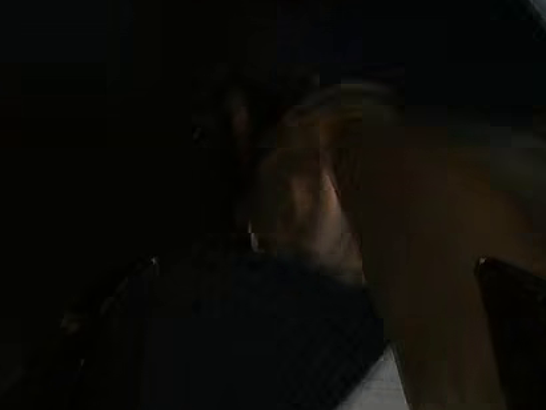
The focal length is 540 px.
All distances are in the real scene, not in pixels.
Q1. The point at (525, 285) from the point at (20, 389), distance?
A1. 83 millimetres.

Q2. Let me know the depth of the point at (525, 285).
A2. 94 millimetres.

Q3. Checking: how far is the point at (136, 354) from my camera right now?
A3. 100 millimetres.

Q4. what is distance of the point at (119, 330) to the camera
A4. 91 millimetres.

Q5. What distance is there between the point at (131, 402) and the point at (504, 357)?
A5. 70 millimetres.

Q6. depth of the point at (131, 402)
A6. 96 millimetres.

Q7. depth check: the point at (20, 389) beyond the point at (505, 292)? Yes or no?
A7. No.

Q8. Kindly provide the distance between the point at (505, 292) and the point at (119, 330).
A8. 70 millimetres.

